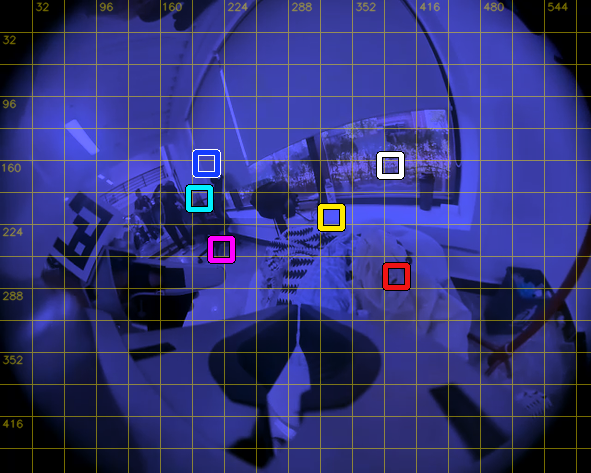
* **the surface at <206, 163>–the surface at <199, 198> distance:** 0.76 m
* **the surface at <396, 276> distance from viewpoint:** 0.29 m
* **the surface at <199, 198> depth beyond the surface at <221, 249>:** 0.57 m
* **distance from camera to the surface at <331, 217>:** 0.88 m
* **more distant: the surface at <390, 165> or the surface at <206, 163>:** the surface at <206, 163>
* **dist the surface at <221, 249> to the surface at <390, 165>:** 2.17 m
